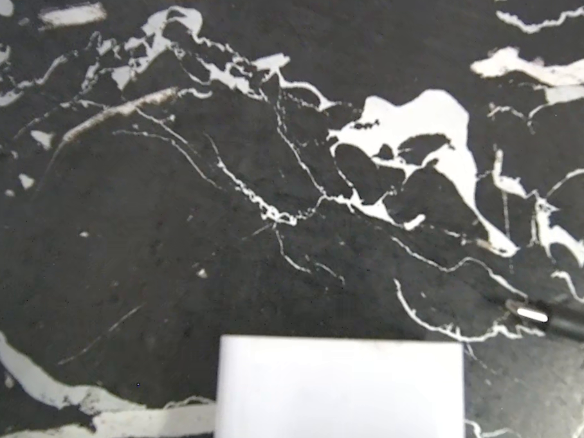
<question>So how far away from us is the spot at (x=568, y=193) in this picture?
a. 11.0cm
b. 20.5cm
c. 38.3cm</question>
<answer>a</answer>
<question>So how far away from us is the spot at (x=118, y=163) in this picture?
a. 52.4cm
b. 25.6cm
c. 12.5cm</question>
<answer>c</answer>
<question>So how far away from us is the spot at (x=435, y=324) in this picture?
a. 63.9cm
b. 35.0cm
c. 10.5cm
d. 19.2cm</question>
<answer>c</answer>
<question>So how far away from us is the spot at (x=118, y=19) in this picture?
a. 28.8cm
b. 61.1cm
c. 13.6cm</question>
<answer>c</answer>
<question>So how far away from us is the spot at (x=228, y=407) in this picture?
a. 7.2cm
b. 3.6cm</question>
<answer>a</answer>
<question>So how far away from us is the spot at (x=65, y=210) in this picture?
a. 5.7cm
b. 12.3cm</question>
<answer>b</answer>
